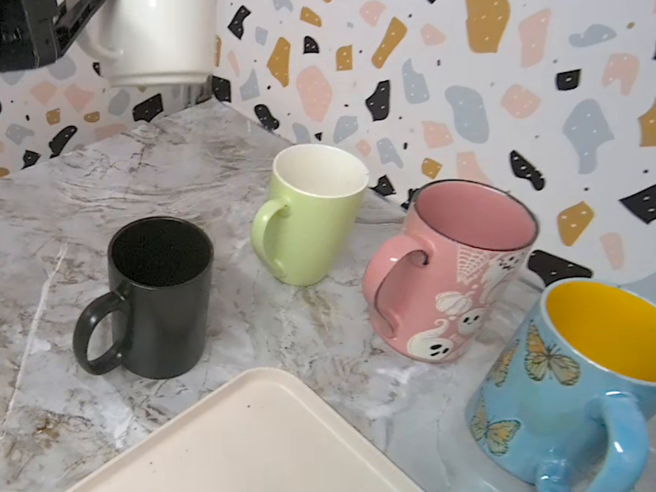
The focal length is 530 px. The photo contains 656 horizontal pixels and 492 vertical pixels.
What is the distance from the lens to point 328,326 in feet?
1.654

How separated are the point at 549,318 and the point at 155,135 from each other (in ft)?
1.674

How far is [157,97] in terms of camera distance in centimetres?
80.4

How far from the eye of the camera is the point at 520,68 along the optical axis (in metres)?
0.602

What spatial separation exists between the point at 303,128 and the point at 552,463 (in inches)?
19.44

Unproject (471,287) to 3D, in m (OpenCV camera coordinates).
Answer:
(0.097, 0.031, 0.445)

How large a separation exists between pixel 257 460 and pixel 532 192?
15.48 inches

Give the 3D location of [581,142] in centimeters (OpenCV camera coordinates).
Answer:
(21.0, -8.1, 59.3)

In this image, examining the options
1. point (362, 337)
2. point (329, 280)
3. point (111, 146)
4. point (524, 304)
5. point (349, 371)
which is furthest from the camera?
point (111, 146)

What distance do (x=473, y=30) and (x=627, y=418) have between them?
38.2 cm

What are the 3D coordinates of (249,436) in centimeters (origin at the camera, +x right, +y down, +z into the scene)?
(-5.6, 13.3, 39.1)

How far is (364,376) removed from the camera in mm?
470

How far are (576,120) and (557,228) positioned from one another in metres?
0.096

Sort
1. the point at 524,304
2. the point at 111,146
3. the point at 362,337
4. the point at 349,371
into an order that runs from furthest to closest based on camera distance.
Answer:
1. the point at 111,146
2. the point at 524,304
3. the point at 362,337
4. the point at 349,371

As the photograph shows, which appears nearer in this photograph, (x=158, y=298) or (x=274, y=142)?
(x=158, y=298)

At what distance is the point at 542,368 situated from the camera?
0.387 m

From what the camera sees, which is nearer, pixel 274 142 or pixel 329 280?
pixel 329 280

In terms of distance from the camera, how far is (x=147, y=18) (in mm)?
345

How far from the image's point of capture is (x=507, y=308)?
0.581 meters

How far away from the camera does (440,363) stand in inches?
19.81

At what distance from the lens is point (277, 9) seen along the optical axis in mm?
730

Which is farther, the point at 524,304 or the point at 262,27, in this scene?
the point at 262,27

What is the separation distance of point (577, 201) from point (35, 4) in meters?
0.514
